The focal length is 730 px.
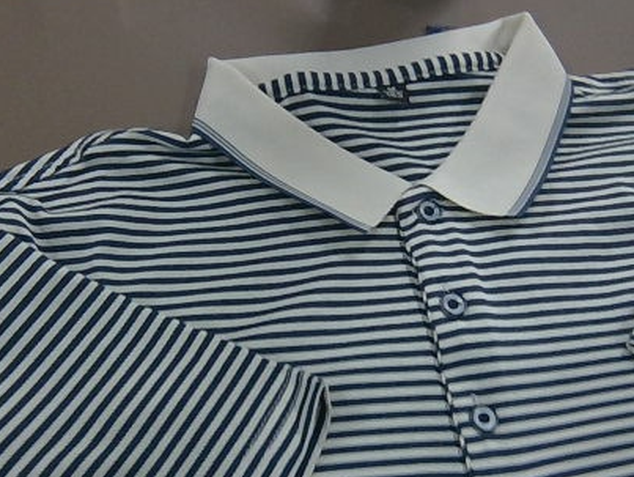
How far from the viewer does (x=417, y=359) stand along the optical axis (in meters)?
0.302

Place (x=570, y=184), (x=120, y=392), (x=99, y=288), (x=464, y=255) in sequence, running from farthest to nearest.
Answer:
(x=570, y=184)
(x=464, y=255)
(x=99, y=288)
(x=120, y=392)

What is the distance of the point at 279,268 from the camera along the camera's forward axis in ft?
1.055

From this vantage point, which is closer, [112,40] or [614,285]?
[614,285]

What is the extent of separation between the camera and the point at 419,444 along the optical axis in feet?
0.936

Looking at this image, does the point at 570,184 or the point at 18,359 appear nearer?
the point at 18,359

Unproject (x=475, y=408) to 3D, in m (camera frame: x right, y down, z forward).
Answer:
(0.064, 0.069, 0.292)

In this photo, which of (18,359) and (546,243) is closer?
(18,359)

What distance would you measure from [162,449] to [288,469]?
4.9 cm

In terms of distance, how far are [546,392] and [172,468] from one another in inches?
6.11

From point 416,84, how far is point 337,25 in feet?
0.199

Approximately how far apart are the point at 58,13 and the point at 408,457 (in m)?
0.282

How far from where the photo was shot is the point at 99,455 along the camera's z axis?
0.882 feet

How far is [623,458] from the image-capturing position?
0.953 ft

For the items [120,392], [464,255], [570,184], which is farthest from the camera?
[570,184]

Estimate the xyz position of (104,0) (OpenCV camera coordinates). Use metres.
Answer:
(-0.112, -0.124, 0.393)

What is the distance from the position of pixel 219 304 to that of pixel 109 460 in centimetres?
7.7

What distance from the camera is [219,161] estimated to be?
1.141 ft

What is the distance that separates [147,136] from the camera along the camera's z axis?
0.335 m

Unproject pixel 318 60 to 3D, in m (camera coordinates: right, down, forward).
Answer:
(0.001, -0.089, 0.375)

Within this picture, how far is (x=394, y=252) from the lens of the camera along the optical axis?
33.2 centimetres

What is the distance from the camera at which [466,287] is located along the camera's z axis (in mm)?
317

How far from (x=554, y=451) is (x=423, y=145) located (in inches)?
6.23
